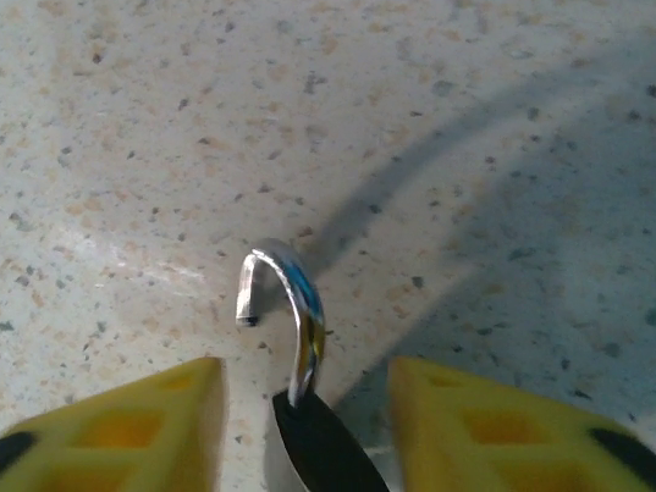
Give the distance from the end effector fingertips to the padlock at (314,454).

About 0.6 inches

